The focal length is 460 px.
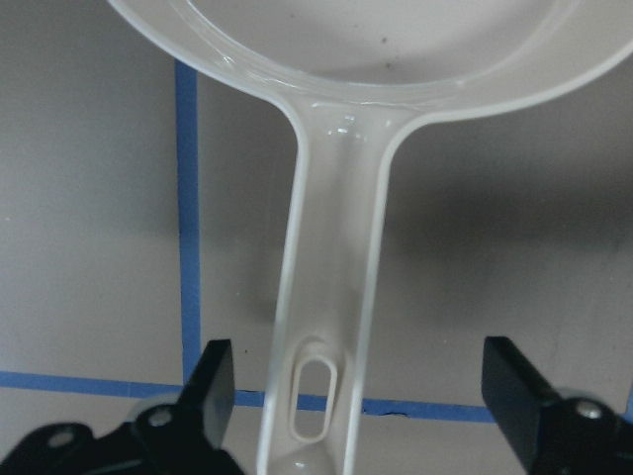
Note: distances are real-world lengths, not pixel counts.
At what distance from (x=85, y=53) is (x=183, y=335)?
142 millimetres

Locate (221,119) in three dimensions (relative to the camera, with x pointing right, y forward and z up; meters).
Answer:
(-0.048, 0.212, 0.054)

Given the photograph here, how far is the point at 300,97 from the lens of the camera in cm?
17.7

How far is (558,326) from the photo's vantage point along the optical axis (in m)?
0.23

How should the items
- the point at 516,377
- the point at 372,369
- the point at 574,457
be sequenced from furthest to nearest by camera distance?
the point at 372,369
the point at 516,377
the point at 574,457

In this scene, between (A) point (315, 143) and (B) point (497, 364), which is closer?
(B) point (497, 364)

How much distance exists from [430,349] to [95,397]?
0.598ft

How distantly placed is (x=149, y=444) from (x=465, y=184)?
0.17m

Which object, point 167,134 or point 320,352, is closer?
point 320,352

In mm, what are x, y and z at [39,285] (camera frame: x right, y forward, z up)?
(-146, 236, -25)

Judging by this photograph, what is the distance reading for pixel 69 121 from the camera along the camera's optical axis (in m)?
0.21

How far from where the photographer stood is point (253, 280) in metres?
0.23

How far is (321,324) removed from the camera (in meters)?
0.18

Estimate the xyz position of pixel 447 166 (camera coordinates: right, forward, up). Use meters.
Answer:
(0.057, 0.215, 0.032)

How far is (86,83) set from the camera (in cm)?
21.0

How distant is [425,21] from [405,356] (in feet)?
0.52

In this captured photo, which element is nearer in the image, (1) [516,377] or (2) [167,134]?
(1) [516,377]

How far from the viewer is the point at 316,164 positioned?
0.551ft

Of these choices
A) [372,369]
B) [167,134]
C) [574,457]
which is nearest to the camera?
[574,457]

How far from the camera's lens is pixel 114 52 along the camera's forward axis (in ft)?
0.68

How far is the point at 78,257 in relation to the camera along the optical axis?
0.23m

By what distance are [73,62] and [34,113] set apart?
3.1 centimetres

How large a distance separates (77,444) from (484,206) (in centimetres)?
18.7
